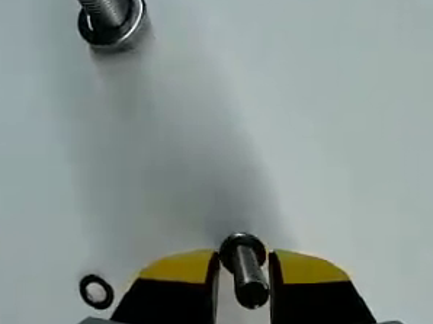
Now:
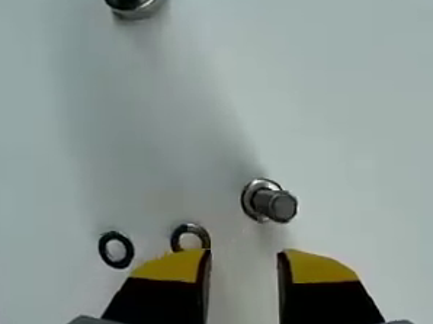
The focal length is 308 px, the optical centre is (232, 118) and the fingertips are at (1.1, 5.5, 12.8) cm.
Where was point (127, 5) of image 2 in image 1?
[104, 39]
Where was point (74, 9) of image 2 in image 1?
[55, 33]
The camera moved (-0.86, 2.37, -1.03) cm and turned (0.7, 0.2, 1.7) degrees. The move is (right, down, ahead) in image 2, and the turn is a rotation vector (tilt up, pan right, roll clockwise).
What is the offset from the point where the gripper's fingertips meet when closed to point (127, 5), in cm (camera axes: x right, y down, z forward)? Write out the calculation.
Same point in image 1: (104, 39)
Lens distortion: too large to triangulate
Depth ≈ 14.8 cm
Right of the camera ≈ -5.6 cm
Down from the camera ≈ -6.0 cm
Offset = (right, down, depth) - fingertips = (-5.6, -6.0, 14.8) - (1.1, 5.5, 12.8) = (-6.7, -11.5, 2.0) cm
Between the fingers? no
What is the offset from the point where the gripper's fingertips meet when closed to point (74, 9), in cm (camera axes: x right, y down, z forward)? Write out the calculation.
Same point in image 1: (55, 33)
Lens distortion: too large to triangulate
Depth ≈ 16.5 cm
Right of the camera ≈ -9.9 cm
Down from the camera ≈ -6.8 cm
Offset = (right, down, depth) - fingertips = (-9.9, -6.8, 16.5) - (1.1, 5.5, 12.8) = (-11.0, -12.3, 3.7) cm
Between the fingers? no
